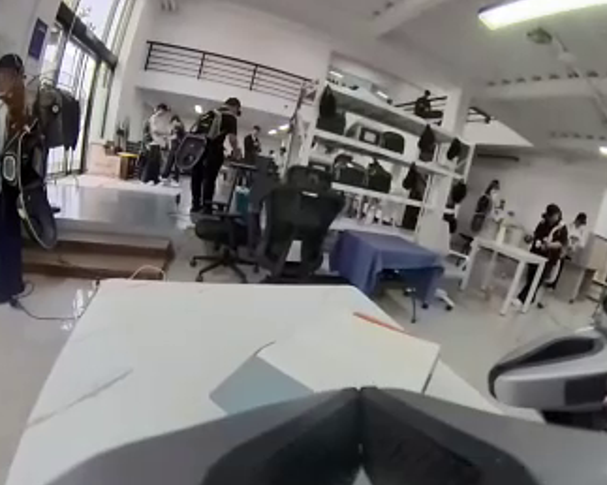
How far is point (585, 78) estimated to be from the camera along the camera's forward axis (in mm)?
1800

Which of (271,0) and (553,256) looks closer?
(271,0)

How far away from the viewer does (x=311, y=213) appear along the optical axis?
184.6 cm

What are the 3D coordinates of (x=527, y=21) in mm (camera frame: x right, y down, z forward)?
(1881, -2021, 1662)

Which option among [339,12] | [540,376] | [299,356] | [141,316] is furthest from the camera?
[339,12]

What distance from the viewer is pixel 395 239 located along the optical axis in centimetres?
251.6

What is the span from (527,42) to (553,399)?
135.13 inches

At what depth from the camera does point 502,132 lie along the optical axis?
425.1 centimetres

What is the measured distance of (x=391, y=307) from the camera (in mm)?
2573

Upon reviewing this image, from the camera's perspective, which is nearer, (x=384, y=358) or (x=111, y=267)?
(x=384, y=358)

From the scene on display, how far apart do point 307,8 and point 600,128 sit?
4.400m

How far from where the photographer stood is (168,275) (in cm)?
239.6

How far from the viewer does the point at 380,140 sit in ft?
8.797

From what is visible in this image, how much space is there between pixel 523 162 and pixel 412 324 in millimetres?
4300

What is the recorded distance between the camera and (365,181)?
2762mm

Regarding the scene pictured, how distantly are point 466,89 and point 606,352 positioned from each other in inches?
169.15

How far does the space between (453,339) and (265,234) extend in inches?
69.34

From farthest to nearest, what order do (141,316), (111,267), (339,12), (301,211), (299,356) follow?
1. (339,12)
2. (111,267)
3. (301,211)
4. (141,316)
5. (299,356)

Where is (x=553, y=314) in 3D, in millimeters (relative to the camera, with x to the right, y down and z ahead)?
(3416, 1002, 2926)

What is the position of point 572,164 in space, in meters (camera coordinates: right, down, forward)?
(4.622, -1.449, 3.550)

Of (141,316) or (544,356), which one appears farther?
(141,316)

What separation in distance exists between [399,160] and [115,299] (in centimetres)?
276.3

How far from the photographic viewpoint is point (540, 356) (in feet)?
0.544
